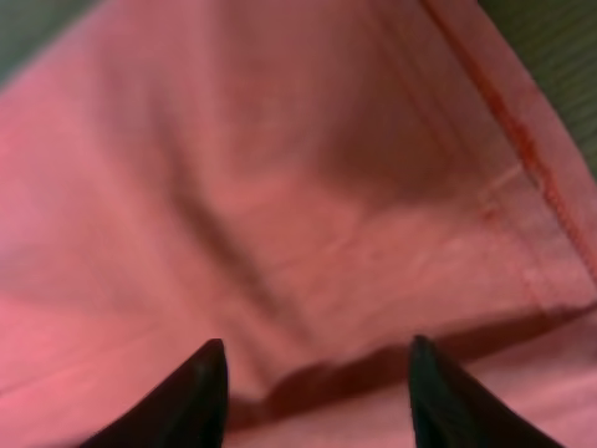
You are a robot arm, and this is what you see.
closer one? the spot at pixel (588,105) / the spot at pixel (241,62) -> The spot at pixel (588,105).
how far past the spot at pixel (433,40) is the spot at pixel (245,411), depth-wise
Spell it out. -> Forty-three millimetres.
Determine the distance from the spot at pixel (433,40) to the spot at pixel (409,174). Spell it out. -> Forty-seven millimetres.
